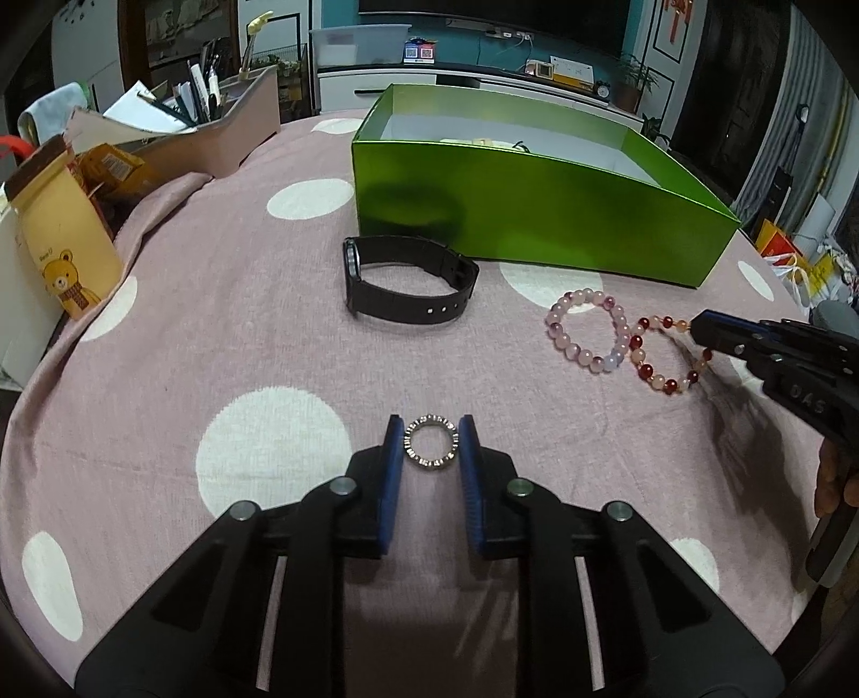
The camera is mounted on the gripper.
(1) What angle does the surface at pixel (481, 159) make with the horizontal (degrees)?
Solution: 89°.
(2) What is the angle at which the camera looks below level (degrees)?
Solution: 54°.
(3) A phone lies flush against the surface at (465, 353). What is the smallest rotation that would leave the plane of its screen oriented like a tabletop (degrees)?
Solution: 0°.
